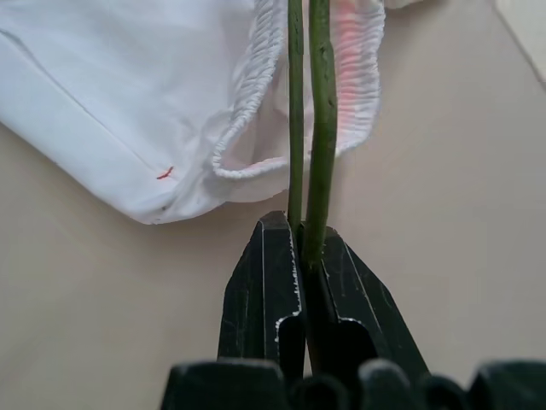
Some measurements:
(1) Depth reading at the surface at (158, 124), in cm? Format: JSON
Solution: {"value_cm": 16.5}
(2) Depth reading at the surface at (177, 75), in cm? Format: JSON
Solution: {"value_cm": 18.2}
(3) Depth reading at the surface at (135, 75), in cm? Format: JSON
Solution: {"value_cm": 17.7}
